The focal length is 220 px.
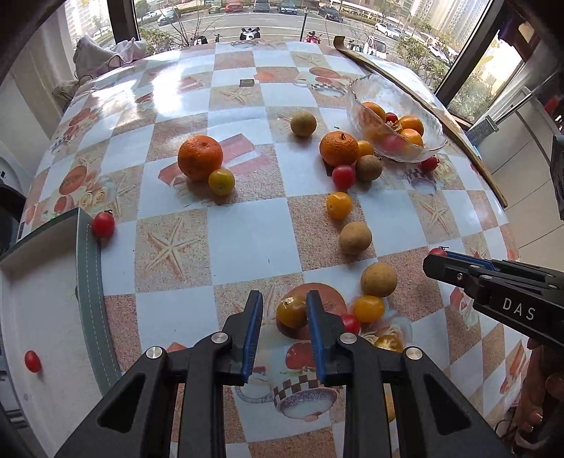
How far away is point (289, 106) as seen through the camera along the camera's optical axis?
22.3cm

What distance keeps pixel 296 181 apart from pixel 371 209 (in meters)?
0.073

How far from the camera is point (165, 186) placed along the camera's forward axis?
0.169 metres

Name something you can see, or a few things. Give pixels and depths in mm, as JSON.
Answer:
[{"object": "yellow tomato", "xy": [290, 310], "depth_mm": 125}]

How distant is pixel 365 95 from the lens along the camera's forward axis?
0.217 m

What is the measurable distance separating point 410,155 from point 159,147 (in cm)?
25.6

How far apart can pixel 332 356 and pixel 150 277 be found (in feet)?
0.461

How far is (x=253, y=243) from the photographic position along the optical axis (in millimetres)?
162

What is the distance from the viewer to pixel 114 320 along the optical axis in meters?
0.125

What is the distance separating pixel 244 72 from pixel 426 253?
1.087 feet

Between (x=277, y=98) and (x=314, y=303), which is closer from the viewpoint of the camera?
(x=314, y=303)

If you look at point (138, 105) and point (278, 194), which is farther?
point (138, 105)

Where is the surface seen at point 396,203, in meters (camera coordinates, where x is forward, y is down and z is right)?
(0.193, -0.037, 0.111)

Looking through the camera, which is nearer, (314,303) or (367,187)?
(314,303)

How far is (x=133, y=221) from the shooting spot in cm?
15.5

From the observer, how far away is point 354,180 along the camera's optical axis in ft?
0.585

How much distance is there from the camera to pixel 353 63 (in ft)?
0.978

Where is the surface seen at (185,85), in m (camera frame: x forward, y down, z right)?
(0.225, -0.220, -0.140)
